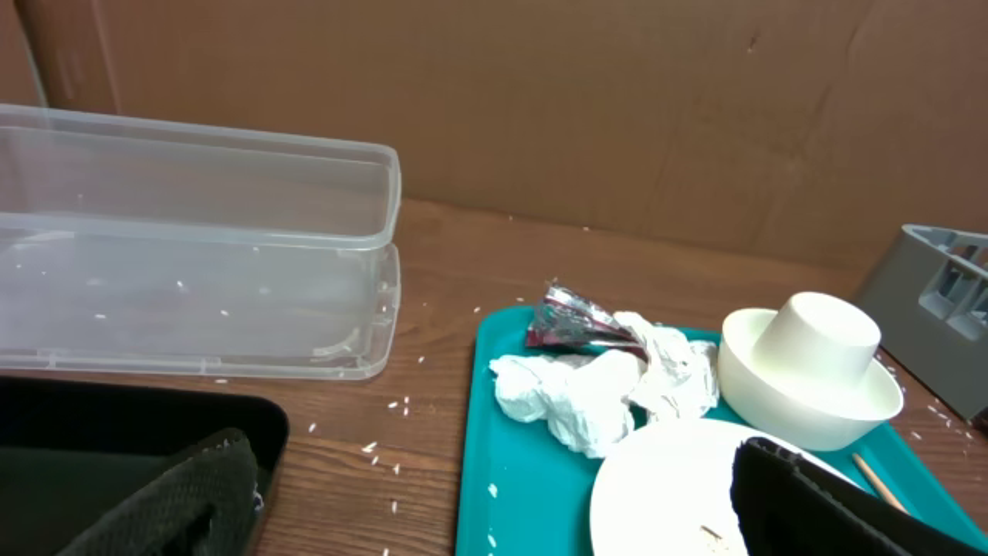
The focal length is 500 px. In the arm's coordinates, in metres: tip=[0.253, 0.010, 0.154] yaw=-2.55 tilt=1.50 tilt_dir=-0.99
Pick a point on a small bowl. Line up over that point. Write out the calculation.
Small bowl: pixel (818, 419)
Going straight down, the gripper lands: below the image
Offset right in the image: about 0.227 m
Offset up in the image: about 0.161 m
Image right, in the arm's axes = (cos(yaw), sin(yaw)) = (cos(-2.55), sin(-2.55)) = (-0.830, -0.558)
Image up, in the arm's axes = (-sin(yaw), cos(yaw)) = (0.558, -0.830)
Move = offset right * image right + offset up * image up = 0.227 * (-0.830, -0.558) + 0.161 * (0.558, -0.830) = (-0.099, -0.260) m
Target = tip + move = (0.253, 0.010) + (-0.099, -0.260) = (0.154, -0.250) m
Distance to move = sqrt((-0.099)^2 + (-0.260)^2) = 0.278 m
Lined up before moving (within 0.02 m)? 0.278 >= 0.02, so no
